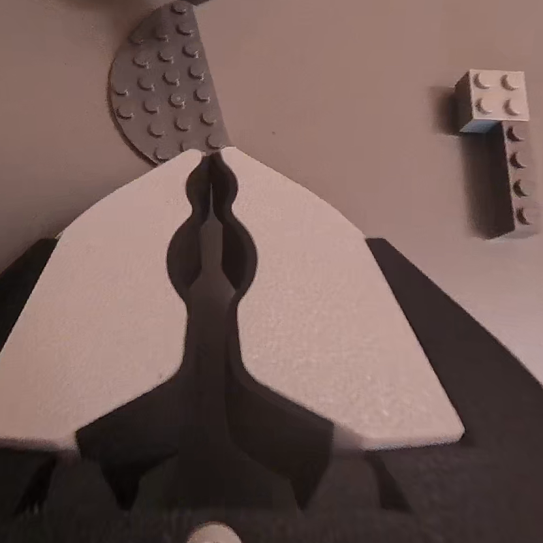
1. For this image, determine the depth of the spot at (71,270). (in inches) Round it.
Seen from the camera, the spot at (71,270) lies at a depth of 3 in.
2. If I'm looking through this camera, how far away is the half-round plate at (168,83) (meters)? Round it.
The depth of the half-round plate at (168,83) is 0.16 m.
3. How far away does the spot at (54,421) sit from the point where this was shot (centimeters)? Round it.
The spot at (54,421) appears at a camera distance of 7 cm.
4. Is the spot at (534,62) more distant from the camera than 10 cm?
yes
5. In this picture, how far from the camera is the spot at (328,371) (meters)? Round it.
The spot at (328,371) is at a depth of 0.08 m.
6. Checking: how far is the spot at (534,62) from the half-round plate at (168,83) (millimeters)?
The segment joining the spot at (534,62) and the half-round plate at (168,83) has a length of 118 mm.
